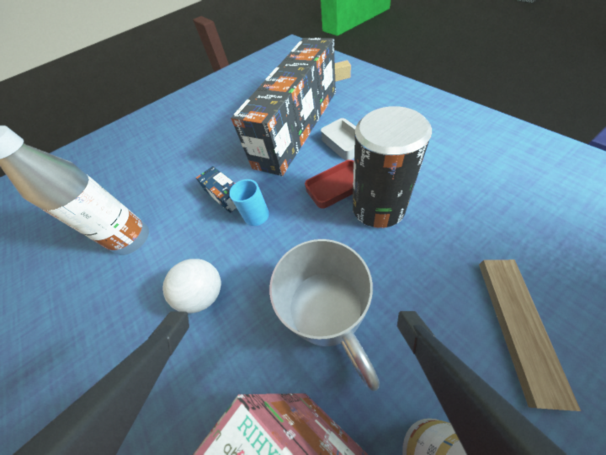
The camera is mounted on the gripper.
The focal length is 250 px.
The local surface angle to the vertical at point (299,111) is 0 deg.
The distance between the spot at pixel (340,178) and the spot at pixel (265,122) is 13 centimetres.
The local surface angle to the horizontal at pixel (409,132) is 0 deg.
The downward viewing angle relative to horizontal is 56 deg.
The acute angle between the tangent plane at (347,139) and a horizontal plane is 0 deg.
